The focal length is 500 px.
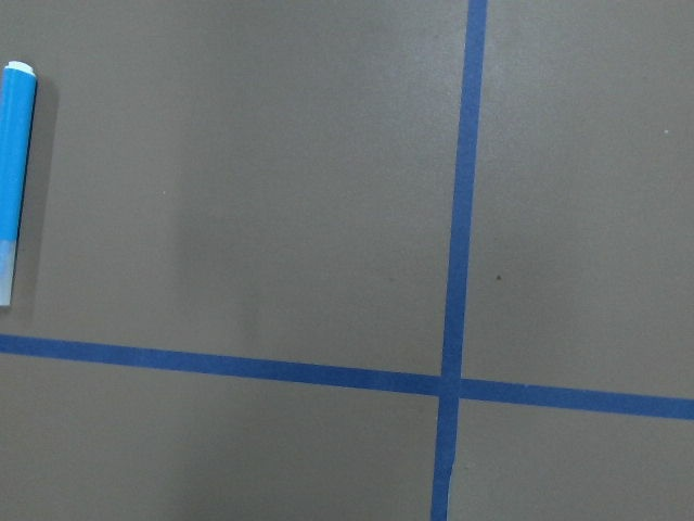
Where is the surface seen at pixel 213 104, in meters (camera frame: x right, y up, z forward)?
(-0.075, 0.086, 0.278)

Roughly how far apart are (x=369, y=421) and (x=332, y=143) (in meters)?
0.148

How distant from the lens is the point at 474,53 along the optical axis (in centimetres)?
27.1

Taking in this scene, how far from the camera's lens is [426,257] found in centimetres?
26.3

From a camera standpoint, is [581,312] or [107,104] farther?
[107,104]

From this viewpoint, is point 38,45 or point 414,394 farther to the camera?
point 38,45

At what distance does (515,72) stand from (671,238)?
11.8 cm

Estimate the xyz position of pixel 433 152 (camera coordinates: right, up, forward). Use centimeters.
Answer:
(4.6, 5.7, 26.8)

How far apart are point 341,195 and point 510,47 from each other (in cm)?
12.2

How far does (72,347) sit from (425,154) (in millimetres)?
217

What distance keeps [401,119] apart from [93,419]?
0.230 m

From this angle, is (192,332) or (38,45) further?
(38,45)

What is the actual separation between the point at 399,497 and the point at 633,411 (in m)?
0.125

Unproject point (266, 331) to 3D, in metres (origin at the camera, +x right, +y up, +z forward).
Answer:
(-0.043, -0.039, 0.265)

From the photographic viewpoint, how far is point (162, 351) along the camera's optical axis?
267 mm

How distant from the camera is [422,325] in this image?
26.0 centimetres

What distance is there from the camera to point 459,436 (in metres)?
0.254

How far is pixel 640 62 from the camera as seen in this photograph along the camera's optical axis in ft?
0.868

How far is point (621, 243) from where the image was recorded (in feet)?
0.843

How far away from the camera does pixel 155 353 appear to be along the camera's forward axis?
0.877ft

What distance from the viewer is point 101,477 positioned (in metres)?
0.263
